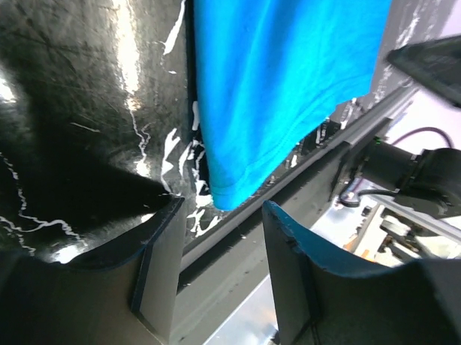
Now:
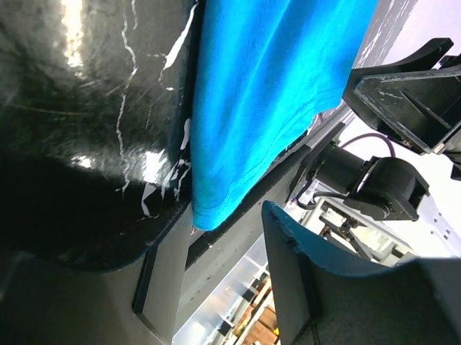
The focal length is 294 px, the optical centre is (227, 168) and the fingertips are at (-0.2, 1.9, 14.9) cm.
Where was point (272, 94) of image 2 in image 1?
[276, 77]
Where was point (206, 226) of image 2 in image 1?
[225, 206]
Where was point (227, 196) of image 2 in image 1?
[243, 177]
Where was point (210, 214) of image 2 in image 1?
[227, 193]
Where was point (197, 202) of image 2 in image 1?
[213, 182]
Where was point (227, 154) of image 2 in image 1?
[239, 135]
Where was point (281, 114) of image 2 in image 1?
[293, 97]
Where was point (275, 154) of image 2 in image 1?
[295, 140]
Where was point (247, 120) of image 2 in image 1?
[254, 103]
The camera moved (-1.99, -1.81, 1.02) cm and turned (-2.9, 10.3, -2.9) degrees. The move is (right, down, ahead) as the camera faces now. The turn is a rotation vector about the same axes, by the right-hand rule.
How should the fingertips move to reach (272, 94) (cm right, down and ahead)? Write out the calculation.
Same point in image 1: (276, 77)
Lens distortion: small
Without the rotation = (276, 77) rotated by (2.9, -10.3, 2.9) degrees = (228, 63)
Parallax in x = 228 − 272 = -44 px
Pixels from centre = 228 − 227 = 1 px
Depth = (focal length × move right − pixels from centre × move ahead) / parallax = (294 × (-1.99) − 1 × 1.02) / (-44) = (-585.06 − 1.02) / (-44) = -586.08 / (-44) = 13.3 cm
Right of the camera = (x − centre x) × depth / focal length = (272 − 227) × 13.3 / 294 = 2.0 cm
Down from the camera = (y − centre y) × depth / focal length = (94 − 168) × 13.3 / 294 = -3.3 cm
From the fingertips = (right, down, depth) − fingertips = (2.0, -3.3, 13.3) − (-0.2, 1.9, 14.9) = (2.2, -5.2, -1.6) cm
Between the fingers? no
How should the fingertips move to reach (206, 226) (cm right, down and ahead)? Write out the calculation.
Same point in image 1: (225, 206)
Lens distortion: small
Without the rotation = (225, 206) rotated by (2.9, -10.3, 2.9) degrees = (170, 190)
Parallax in x = 170 − 206 = -36 px
Pixels from centre = 170 − 227 = -57 px
Depth = (focal length × move right − pixels from centre × move ahead) / parallax = (294 × (-1.99) − (-57) × 1.02) / (-36) = (-585.06 − (-58.14)) / (-36) = -526.92 / (-36) = 14.6 cm
Right of the camera = (x − centre x) × depth / focal length = (206 − 227) × 14.6 / 294 = -1.0 cm
Down from the camera = (y − centre y) × depth / focal length = (226 − 168) × 14.6 / 294 = 2.9 cm
From the fingertips = (right, down, depth) − fingertips = (-1.0, 2.9, 14.6) − (-0.2, 1.9, 14.9) = (-0.8, 1.0, -0.3) cm
Between the fingers? yes
